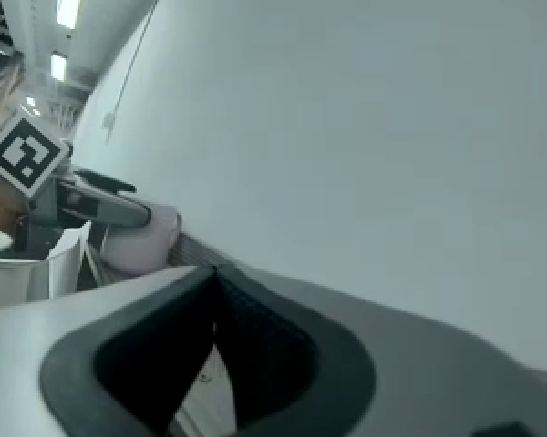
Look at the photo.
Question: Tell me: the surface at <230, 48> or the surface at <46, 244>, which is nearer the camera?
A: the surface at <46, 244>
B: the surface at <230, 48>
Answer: A

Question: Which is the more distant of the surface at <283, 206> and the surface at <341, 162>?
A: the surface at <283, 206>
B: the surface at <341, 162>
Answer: A

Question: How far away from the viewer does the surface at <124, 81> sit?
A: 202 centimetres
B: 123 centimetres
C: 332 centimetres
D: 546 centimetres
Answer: B

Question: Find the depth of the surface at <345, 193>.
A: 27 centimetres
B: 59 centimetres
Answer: A

